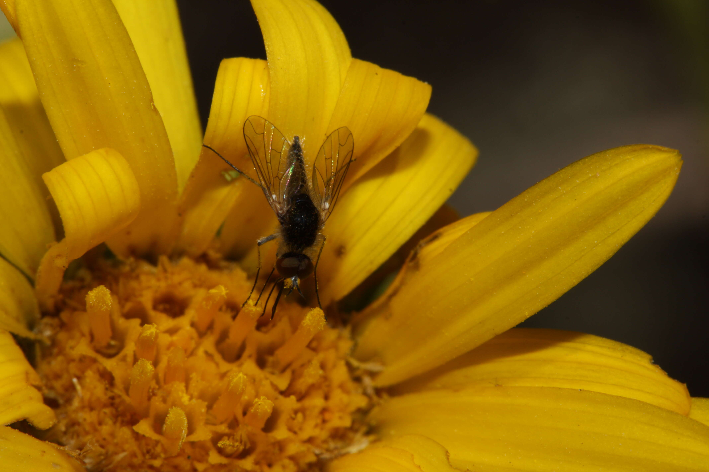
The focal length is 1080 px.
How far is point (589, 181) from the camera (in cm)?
4.4
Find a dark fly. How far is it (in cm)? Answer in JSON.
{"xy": [295, 198], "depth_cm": 5.1}
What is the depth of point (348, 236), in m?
0.05
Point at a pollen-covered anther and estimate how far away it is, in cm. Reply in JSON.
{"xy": [99, 315], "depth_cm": 4.6}
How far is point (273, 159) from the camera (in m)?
0.05
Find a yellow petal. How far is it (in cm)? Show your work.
Position in the image: (517, 260)
Edges: (364, 359), (676, 153)
Span in pixels = √((676 − 364)² + (359 − 153)²) = 374 px
Physical span ≈ 1.6 cm
Distance from the camera = focal length × physical span / span in pixels = 1080 × 1.6 / 374 = 4.6 cm
